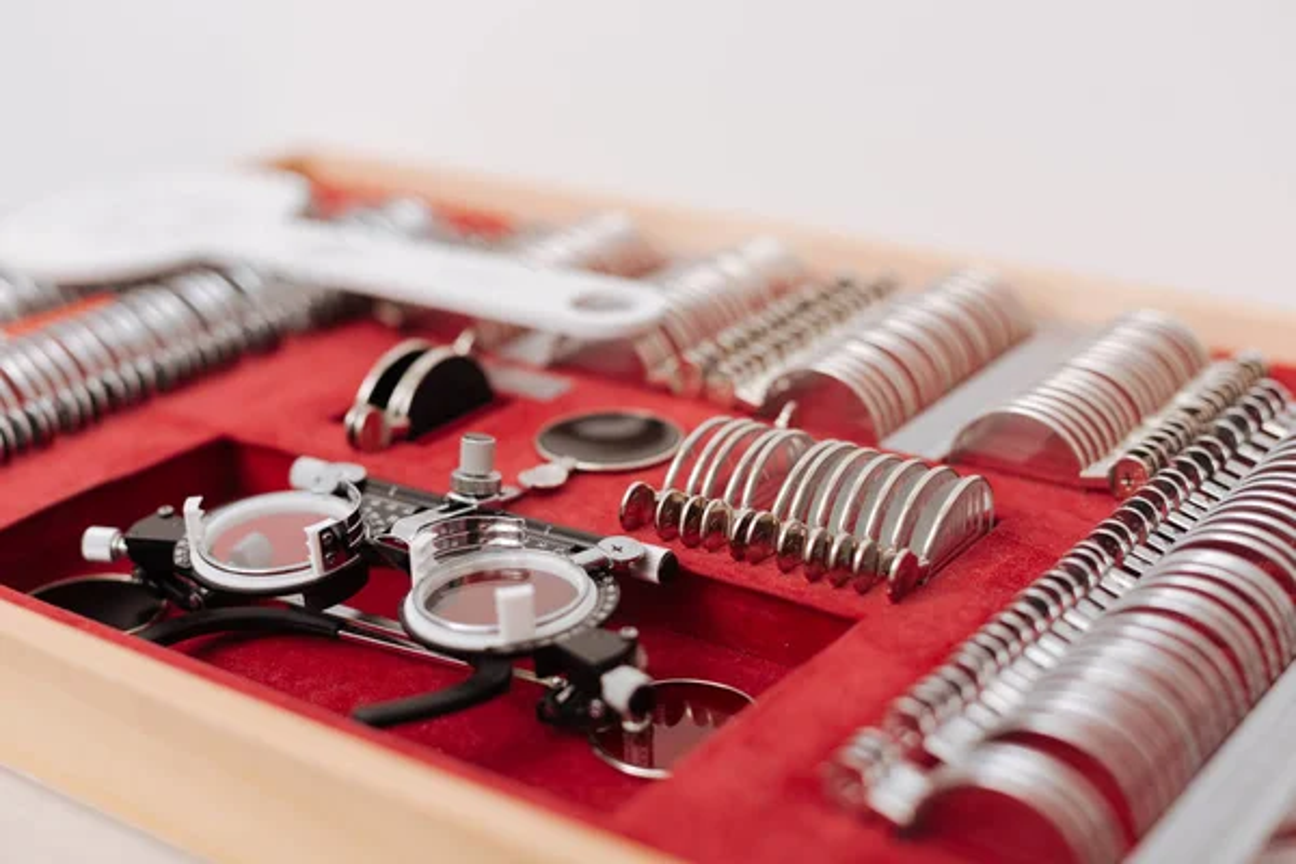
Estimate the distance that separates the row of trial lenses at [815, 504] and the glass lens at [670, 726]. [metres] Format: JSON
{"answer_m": 0.067}
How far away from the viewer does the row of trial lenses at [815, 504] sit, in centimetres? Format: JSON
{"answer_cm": 68.7}
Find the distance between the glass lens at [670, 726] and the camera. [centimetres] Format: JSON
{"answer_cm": 66.0}
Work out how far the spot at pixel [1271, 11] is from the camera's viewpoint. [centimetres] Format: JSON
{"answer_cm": 88.6}
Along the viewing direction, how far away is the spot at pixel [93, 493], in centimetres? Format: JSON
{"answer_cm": 74.2}
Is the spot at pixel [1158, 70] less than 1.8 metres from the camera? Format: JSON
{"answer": true}
